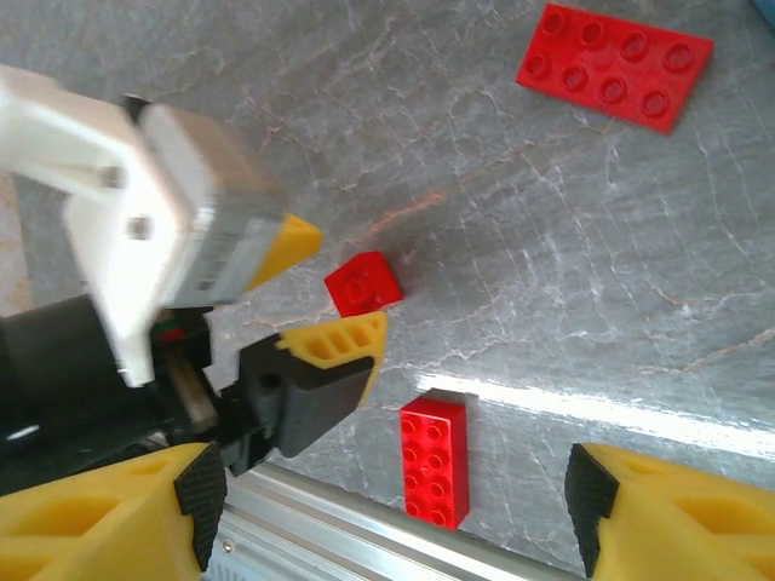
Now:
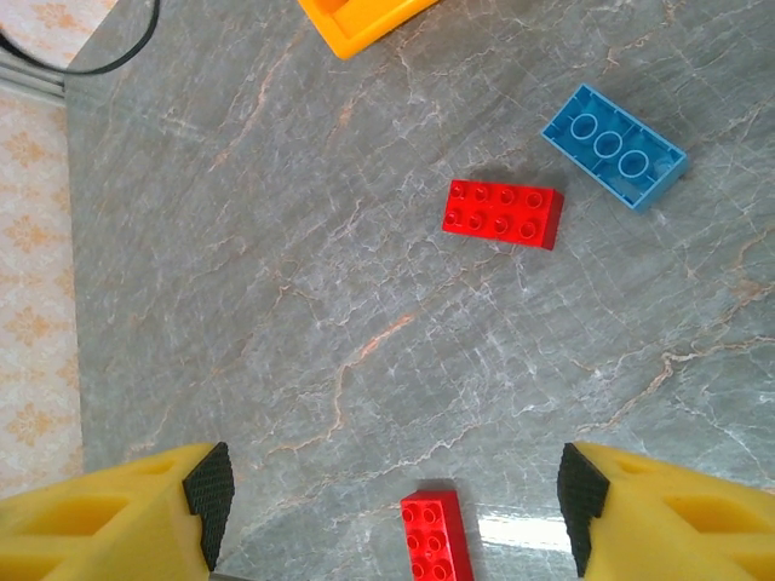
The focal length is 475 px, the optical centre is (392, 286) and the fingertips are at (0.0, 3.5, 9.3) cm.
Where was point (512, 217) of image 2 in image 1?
[632, 81]
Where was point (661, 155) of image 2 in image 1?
out of view
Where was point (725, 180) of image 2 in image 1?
out of view
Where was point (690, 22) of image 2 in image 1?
out of view
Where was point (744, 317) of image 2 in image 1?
out of view
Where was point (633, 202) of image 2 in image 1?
out of view
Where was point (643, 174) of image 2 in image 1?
out of view
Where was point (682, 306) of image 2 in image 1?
out of view
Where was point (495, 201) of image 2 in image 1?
[612, 51]
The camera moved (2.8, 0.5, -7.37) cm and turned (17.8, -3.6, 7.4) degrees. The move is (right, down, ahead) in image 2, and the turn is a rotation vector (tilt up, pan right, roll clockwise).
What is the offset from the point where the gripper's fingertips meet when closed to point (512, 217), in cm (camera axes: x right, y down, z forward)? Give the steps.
In image 1: (632, 81)
Lens distortion: small
Without the rotation = (632, 81) rotated by (-17.8, 3.6, -7.4) degrees = (629, 207)
Disparity in x = 629 - 512 = 117 px
Pixels from centre = 629 - 392 = 237 px
Depth = (focal length * move right - pixels from centre * move ahead) / disparity = (475 * 2.8 - 237 * (-7.37)) / 117 = (1330 - (-1746.69)) / 117 = 3076.69 / 117 = 26.3 cm
Right of the camera = (x - centre x) * depth / focal length = (512 - 392) * 26.3 / 475 = 6.6 cm
Down from the camera = (y - centre y) * depth / focal length = (217 - 286) * 26.3 / 475 = -3.8 cm
From the fingertips = (right, down, depth) - fingertips = (6.6, -3.8, 26.3) - (0.0, 3.5, 9.3) = (6.6, -7.3, 17.0) cm
Would the fingertips close on that exact spot? no
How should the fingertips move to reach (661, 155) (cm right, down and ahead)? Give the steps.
In image 1: out of view, so can't triangulate
Estimated depth ~ 21.9 cm
Right of the camera ~ 12.6 cm
Down from the camera ~ -6.1 cm
From the fingertips = (right, down, depth) - fingertips = (12.6, -6.1, 21.9) - (0.0, 3.5, 9.3) = (12.6, -9.6, 12.6) cm
Would the fingertips close on that exact spot? no
